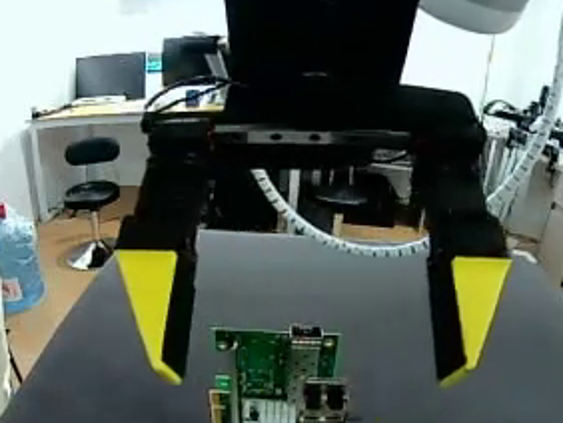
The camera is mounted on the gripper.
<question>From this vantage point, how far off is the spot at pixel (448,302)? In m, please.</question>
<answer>0.125 m</answer>
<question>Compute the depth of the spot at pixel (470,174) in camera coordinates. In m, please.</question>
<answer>0.151 m</answer>
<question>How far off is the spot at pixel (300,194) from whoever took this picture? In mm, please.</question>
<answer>2456 mm</answer>
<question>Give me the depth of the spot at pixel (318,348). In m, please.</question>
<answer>0.195 m</answer>
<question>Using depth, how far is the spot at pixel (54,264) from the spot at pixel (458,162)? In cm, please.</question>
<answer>237.7 cm</answer>
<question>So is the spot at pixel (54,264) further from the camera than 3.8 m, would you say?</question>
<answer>nope</answer>
